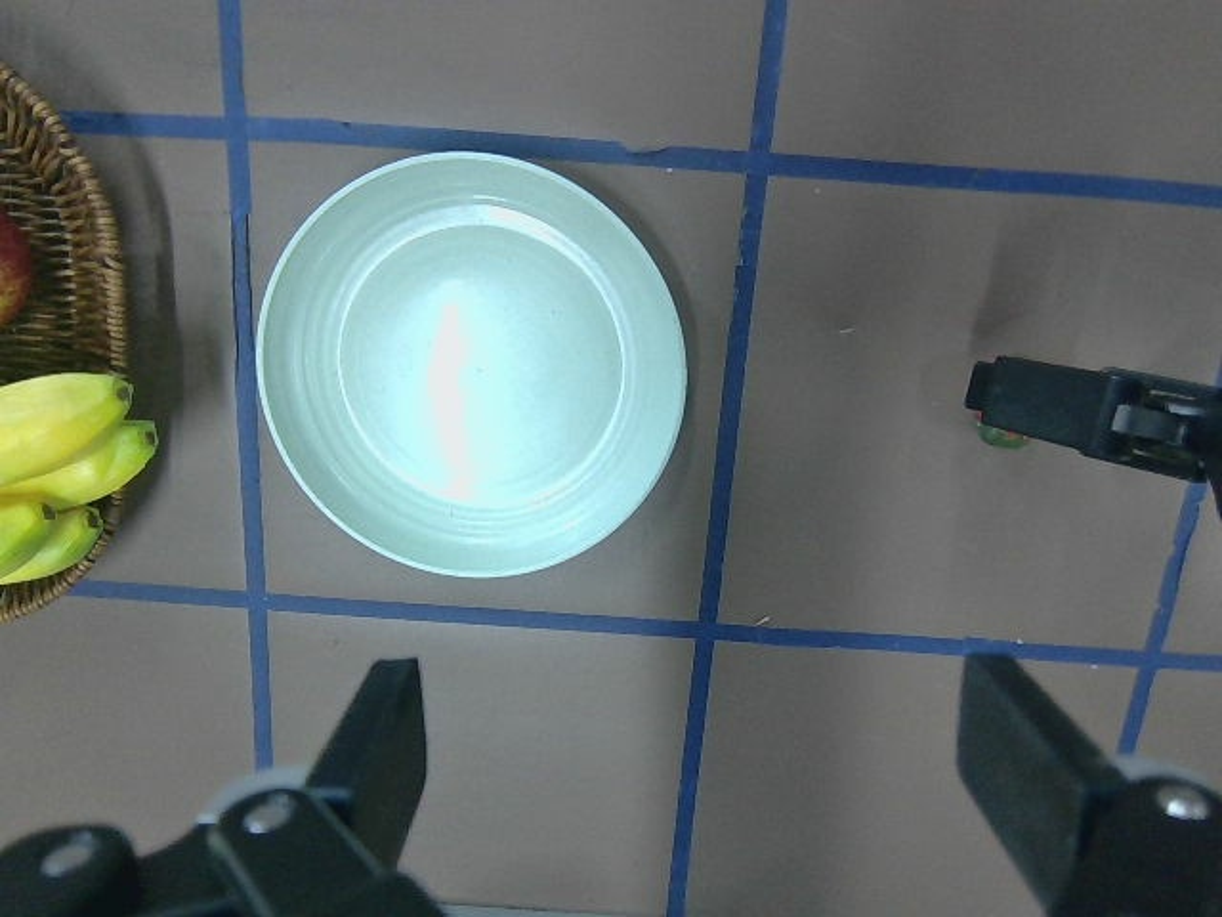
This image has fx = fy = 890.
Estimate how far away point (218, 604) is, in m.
0.472
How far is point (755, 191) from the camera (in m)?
0.410
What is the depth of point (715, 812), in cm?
50.5
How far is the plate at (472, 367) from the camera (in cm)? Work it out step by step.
Real span ≈ 19.6 cm
Edges: (258, 364), (684, 364)
Apparent span = 684 - 258 = 426 px
Depth = focal length * real span / apparent span = 890 * 19.6 / 426 = 40.9 cm
